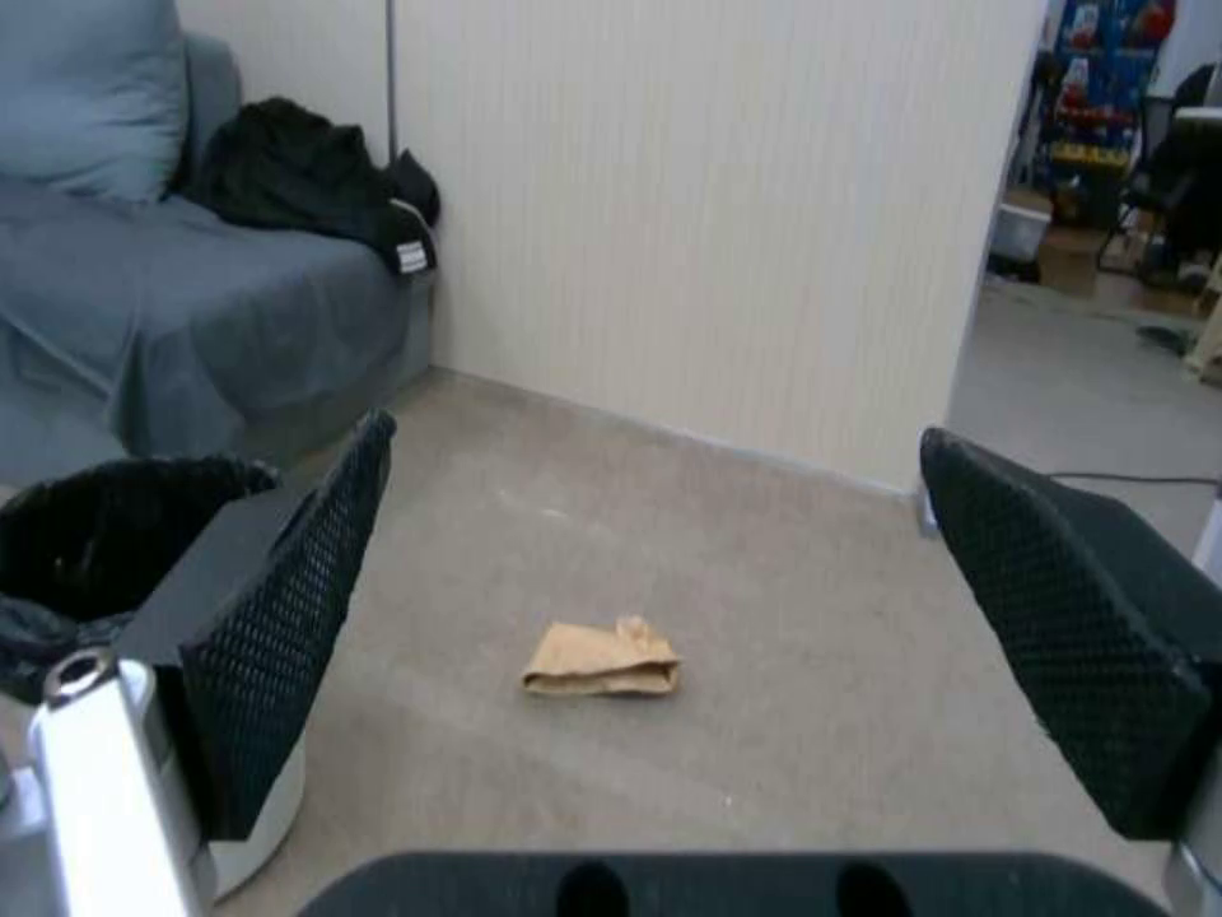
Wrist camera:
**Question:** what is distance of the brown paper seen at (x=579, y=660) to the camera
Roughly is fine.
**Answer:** 82cm

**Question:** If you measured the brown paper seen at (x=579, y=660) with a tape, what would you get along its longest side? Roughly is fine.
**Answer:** 19cm

